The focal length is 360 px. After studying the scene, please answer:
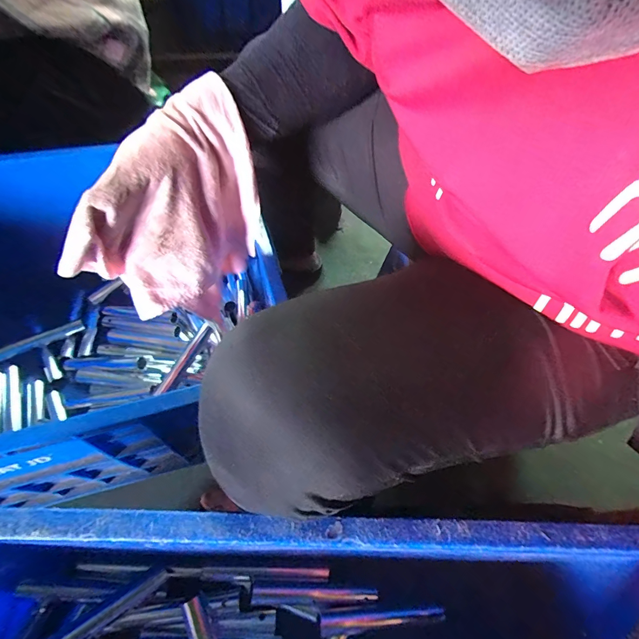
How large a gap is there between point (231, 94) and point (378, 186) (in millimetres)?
193

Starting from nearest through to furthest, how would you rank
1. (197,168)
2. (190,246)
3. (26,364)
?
(197,168)
(190,246)
(26,364)

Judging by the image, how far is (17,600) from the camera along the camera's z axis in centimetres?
34.9

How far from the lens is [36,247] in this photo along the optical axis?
63.2 centimetres

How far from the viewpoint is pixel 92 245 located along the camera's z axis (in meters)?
0.34

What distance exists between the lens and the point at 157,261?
39.4 cm

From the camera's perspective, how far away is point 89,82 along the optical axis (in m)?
0.58

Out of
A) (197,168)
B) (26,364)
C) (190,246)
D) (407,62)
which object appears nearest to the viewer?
(407,62)

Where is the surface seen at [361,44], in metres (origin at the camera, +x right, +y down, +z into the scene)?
(0.037, -0.246, 0.325)

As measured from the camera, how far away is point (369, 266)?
88.9 cm

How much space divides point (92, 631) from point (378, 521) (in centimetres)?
31.0

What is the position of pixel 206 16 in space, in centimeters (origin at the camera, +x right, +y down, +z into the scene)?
(-36.5, -98.3, 118.0)

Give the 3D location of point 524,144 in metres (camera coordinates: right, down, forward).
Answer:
(0.092, -0.078, 0.163)

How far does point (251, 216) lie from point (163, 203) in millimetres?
107

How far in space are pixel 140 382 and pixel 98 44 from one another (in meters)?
0.57

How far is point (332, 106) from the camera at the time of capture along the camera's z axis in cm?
40.0

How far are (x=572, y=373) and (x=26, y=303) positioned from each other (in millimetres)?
871

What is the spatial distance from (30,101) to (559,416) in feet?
1.99

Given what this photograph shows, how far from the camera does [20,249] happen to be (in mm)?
598

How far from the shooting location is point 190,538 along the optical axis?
22.9cm

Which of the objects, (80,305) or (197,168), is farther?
(80,305)

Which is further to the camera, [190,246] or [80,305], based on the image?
[80,305]
